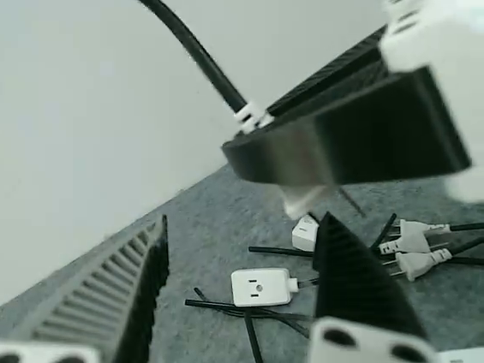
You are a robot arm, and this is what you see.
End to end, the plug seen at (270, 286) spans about 2.2 inches.
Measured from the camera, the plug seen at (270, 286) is 13.0 inches away.
